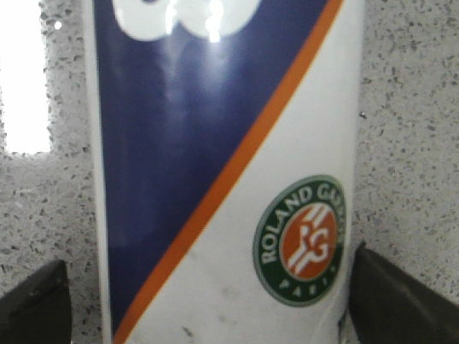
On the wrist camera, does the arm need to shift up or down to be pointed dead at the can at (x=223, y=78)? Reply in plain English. Shift up.
